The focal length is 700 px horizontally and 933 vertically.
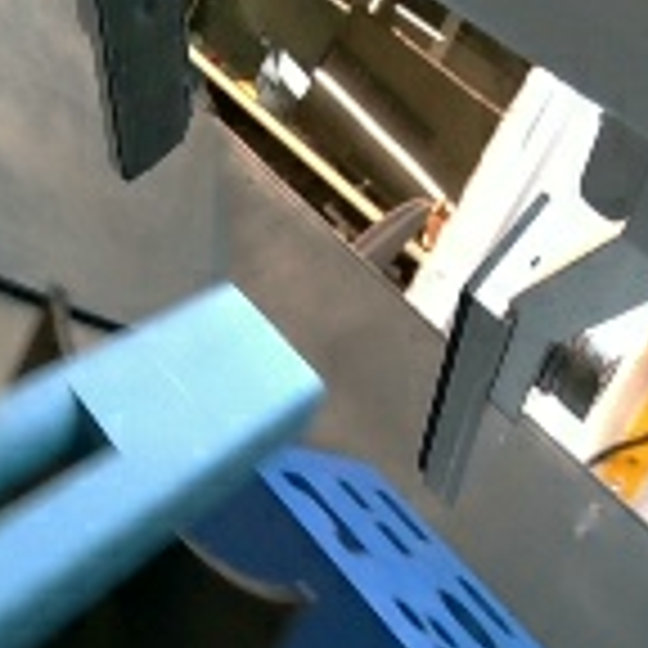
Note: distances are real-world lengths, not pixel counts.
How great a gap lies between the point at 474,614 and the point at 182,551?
0.276 m

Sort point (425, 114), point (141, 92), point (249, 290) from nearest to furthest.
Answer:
point (141, 92) < point (249, 290) < point (425, 114)

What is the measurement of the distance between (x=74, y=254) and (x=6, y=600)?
0.369m

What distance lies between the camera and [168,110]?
6.35 inches

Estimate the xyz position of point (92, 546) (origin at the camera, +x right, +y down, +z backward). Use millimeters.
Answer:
(-59, 42, -171)

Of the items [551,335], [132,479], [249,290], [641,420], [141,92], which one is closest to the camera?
[551,335]

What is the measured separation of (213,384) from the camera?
22.0 centimetres

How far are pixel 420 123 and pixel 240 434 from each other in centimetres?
261.8

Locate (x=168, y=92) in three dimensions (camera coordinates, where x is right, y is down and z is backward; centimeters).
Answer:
(-3.5, -3.9, -15.9)

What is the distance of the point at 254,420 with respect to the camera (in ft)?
0.715

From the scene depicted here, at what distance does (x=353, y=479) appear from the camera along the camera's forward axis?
18.42 inches

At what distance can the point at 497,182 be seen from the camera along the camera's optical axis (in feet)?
2.268

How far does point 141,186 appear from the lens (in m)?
0.597

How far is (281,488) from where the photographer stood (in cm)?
34.4

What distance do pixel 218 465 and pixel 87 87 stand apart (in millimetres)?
413

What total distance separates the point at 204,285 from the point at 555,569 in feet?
1.187

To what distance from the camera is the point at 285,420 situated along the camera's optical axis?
0.228m

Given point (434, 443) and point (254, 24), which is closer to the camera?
point (434, 443)

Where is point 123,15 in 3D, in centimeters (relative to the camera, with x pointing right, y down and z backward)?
(-4.1, -4.7, -14.5)

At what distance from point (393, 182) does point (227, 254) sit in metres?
2.057

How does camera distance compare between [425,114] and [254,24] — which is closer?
[425,114]

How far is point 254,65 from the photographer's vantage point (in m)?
3.147

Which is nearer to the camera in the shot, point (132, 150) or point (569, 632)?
point (132, 150)
